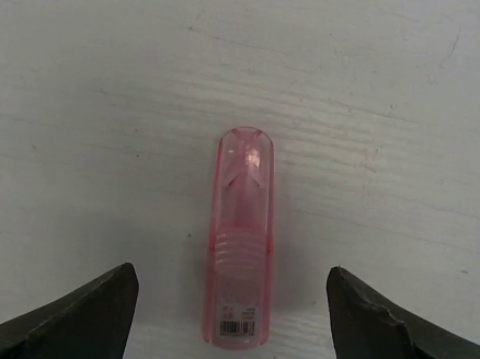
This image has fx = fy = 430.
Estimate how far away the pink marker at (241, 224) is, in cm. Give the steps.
True span ≈ 8.4 cm
Edge pixels: (234, 349), (247, 127)
Span in the image = √((247 − 234)² + (349 − 127)²) = 222 px
Depth = focal length × true span ÷ span in the image = 430 × 8.4 ÷ 222 = 16.3 cm
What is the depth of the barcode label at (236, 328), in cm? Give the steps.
True span ≈ 1.3 cm
Edge pixels: (220, 328), (254, 328)
Span in the image = 254 − 220 = 34 px
Depth = focal length × true span ÷ span in the image = 430 × 1.3 ÷ 34 = 16.4 cm
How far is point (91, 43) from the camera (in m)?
0.156
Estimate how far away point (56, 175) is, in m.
0.164
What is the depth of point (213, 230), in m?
0.163
